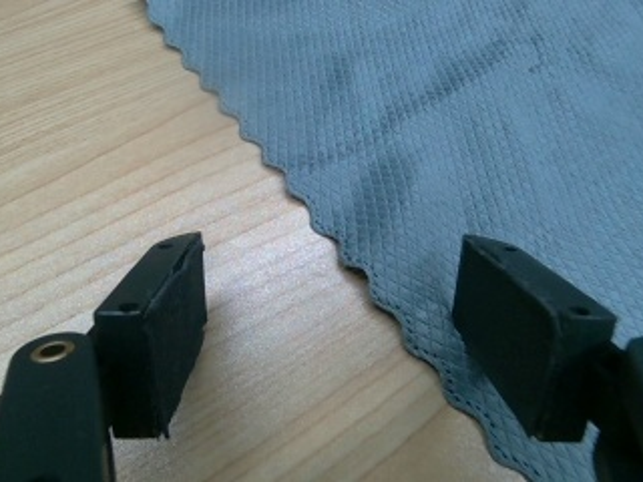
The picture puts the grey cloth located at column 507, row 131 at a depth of 142 millimeters.
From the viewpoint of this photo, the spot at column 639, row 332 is 99 millimeters away.
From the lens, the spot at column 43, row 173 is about 123 millimeters away.
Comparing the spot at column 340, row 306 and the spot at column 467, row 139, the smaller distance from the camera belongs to the spot at column 340, row 306.
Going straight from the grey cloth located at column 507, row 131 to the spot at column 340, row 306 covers 81 millimeters.
